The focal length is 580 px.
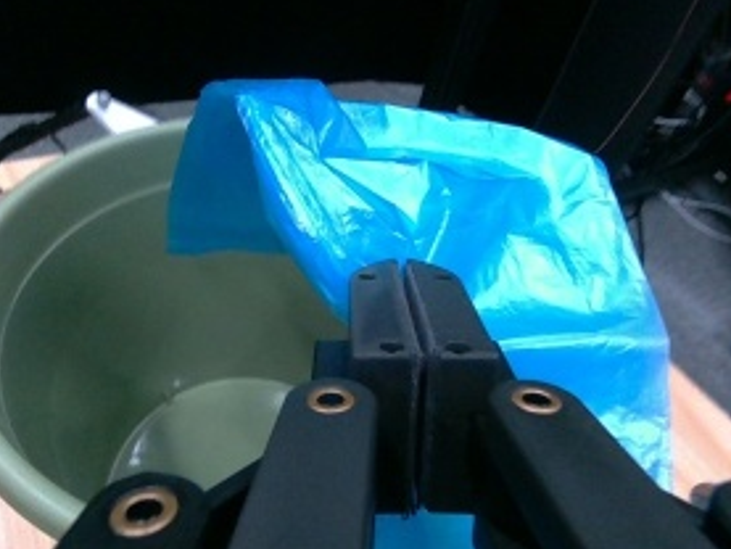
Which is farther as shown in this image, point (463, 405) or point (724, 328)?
point (724, 328)

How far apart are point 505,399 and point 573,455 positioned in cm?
1.2

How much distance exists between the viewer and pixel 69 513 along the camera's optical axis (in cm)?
14.2

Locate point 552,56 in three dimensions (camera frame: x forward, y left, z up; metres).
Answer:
(1.512, -0.484, 0.564)

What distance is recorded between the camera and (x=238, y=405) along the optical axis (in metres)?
0.367

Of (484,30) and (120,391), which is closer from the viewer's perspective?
(120,391)

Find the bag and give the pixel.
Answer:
(444, 217)

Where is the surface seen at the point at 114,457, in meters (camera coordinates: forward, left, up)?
(0.321, 0.144, -0.105)

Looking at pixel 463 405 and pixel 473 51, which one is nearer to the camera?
pixel 463 405

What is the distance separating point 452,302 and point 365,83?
1.863m

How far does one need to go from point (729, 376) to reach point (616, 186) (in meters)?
0.614

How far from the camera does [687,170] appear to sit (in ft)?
6.209

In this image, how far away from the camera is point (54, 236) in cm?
22.8

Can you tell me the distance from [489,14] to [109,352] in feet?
4.992

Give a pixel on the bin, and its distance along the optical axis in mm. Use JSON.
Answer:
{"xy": [48, 325], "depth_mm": 234}

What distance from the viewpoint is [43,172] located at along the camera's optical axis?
219mm

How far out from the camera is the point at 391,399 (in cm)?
8.0

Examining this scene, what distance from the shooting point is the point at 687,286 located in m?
1.632

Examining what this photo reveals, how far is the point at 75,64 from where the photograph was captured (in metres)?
1.391
